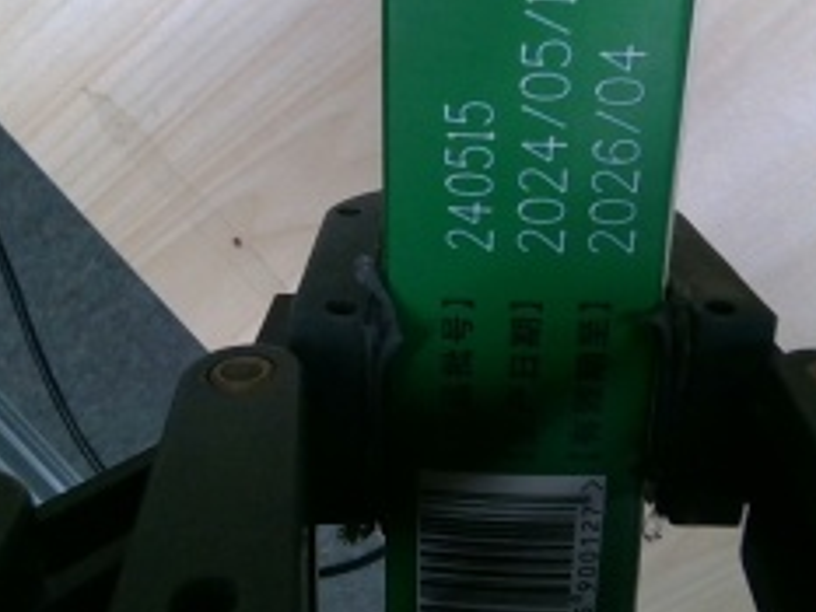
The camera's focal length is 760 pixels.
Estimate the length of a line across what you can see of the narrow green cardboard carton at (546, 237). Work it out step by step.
Actual span ≈ 2.9 cm
Opposite edges: (386, 237), (667, 237)
Span in pixels = 667 - 386 = 281 px
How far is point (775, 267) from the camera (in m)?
0.24
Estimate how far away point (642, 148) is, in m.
0.08
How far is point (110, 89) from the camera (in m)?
0.24
